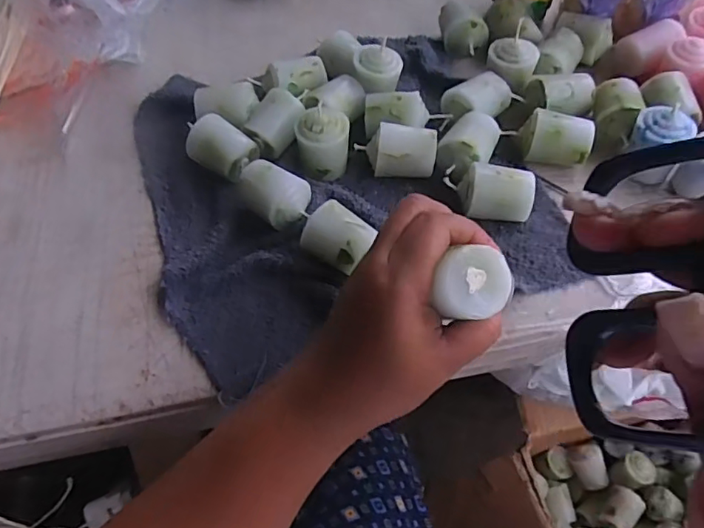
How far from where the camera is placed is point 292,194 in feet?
1.21

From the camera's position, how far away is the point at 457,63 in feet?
1.59

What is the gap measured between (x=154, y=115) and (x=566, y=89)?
0.32 metres

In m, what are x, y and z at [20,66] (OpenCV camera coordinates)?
(-0.278, -0.166, 0.461)

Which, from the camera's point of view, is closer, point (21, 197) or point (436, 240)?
point (436, 240)

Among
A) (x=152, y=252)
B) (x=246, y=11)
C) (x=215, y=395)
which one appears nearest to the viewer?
(x=215, y=395)

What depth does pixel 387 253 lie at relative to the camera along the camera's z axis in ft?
0.84

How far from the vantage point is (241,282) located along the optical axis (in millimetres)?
361

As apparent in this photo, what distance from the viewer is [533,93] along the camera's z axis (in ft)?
1.39

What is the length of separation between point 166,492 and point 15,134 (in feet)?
1.06

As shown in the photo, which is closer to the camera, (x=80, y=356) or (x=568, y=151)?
(x=80, y=356)

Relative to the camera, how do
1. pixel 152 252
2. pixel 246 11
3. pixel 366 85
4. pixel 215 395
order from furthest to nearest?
pixel 246 11
pixel 366 85
pixel 152 252
pixel 215 395

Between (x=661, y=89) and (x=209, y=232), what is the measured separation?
35.3 centimetres

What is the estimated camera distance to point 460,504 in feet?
2.05

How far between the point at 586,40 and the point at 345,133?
0.23 meters

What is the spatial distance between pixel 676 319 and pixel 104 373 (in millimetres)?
318

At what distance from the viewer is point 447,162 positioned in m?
0.39

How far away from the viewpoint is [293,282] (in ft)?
1.17

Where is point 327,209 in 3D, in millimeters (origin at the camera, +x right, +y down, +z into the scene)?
(-16, -35, 353)

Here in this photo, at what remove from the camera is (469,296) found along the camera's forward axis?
243 mm

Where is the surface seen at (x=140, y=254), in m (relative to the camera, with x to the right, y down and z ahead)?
(-0.147, -0.006, 0.381)

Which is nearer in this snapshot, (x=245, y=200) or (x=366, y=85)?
(x=245, y=200)

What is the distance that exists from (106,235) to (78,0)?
0.21 meters
